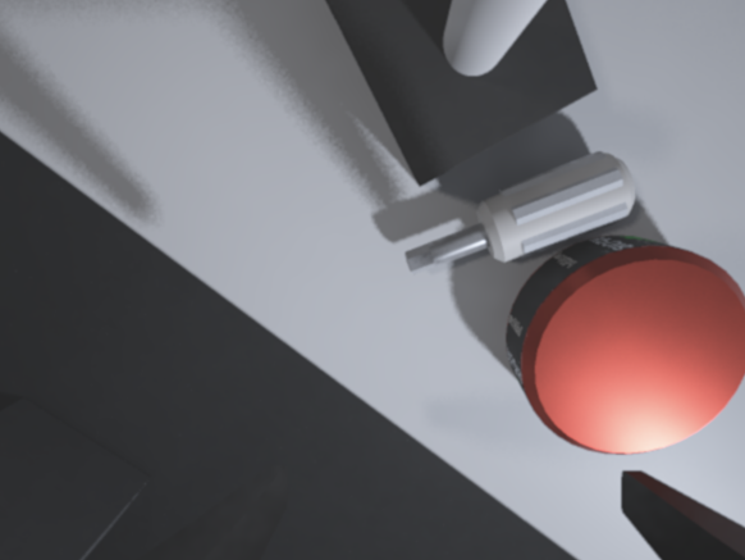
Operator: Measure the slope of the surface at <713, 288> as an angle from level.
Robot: roughly 0 deg
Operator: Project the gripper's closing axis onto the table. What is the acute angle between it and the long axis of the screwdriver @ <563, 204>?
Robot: roughly 21 deg
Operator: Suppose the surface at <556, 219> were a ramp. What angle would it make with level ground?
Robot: roughly 8 deg
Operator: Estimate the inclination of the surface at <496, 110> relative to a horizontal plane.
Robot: roughly 0 deg
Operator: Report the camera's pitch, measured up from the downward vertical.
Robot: roughly 15 deg
